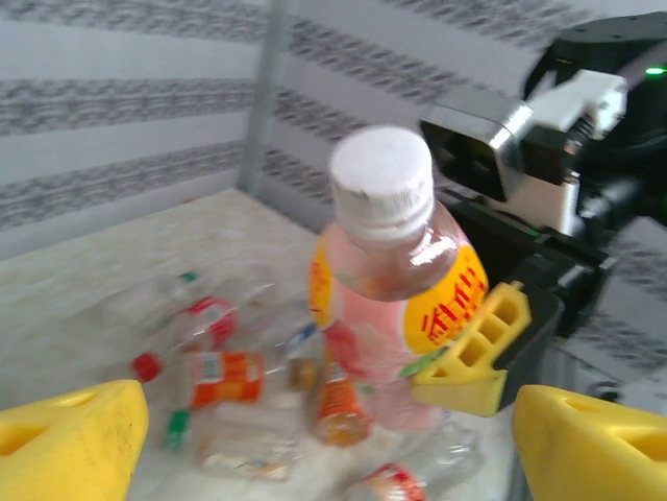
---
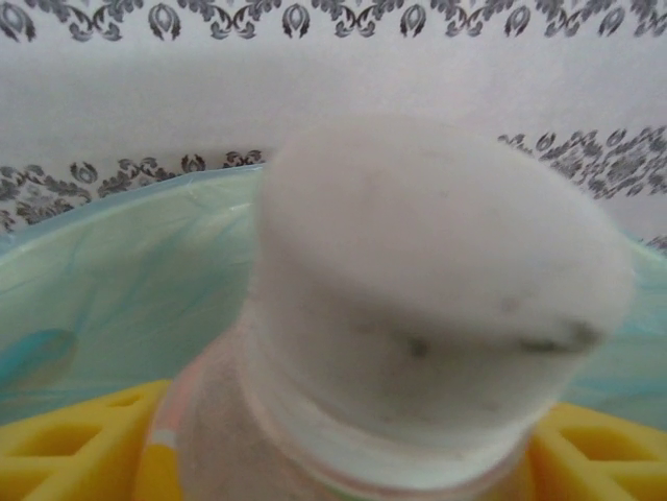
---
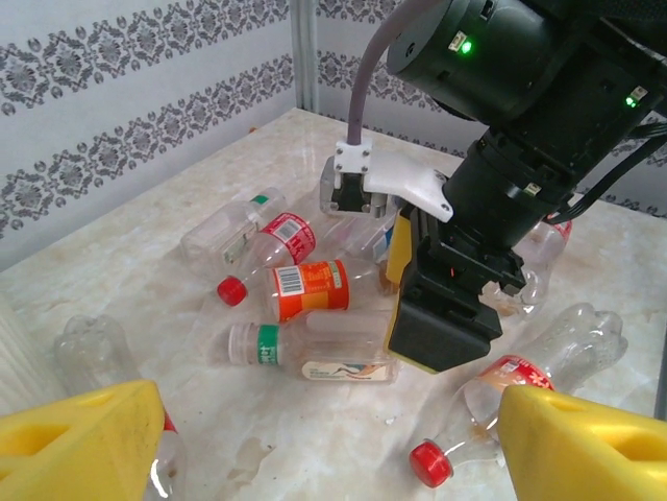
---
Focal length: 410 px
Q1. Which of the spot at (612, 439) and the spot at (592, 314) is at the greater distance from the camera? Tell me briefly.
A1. The spot at (592, 314) sits farther back.

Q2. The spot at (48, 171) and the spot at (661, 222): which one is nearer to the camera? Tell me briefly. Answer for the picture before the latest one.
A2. It's the spot at (48, 171).

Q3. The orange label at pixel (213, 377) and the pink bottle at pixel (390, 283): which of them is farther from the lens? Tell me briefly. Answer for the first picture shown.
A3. The orange label is more distant.

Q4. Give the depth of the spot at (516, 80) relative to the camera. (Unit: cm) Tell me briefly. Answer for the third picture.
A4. 17.8 centimeters or so.

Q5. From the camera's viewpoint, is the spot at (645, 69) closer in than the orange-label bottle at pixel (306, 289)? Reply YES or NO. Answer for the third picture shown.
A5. YES.

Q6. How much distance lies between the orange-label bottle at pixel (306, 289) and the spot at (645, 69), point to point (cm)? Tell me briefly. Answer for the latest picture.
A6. That's roughly 31.6 centimeters.

